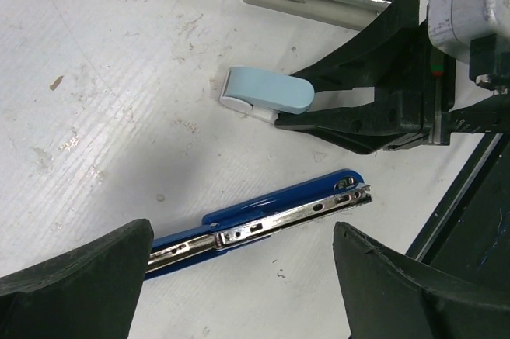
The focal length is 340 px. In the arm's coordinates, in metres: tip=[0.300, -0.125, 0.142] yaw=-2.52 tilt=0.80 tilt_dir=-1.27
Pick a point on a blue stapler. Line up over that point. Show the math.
Blue stapler: pixel (242, 224)
Where the gripper would land: (198, 188)
Offset right in the image ≈ 0.029 m
Offset up in the image ≈ -0.026 m
Image right, in the arm's axes = (cos(yaw), sin(yaw)) = (cos(-2.52), sin(-2.52)) = (-0.813, -0.582)
Image up, in the arm's axes = (-sin(yaw), cos(yaw)) = (0.582, -0.813)
Move = offset right × image right + offset up × image up = 0.029 × (-0.813, -0.582) + (-0.026) × (0.582, -0.813) = (-0.039, 0.004) m
New position = tip + move = (0.300, -0.125) + (-0.039, 0.004) = (0.261, -0.121) m
Distance to move = √((-0.039)² + 0.004²) = 0.039 m
Lined up to begin with (within 0.02 m)? 0.039 ≥ 0.02, so no
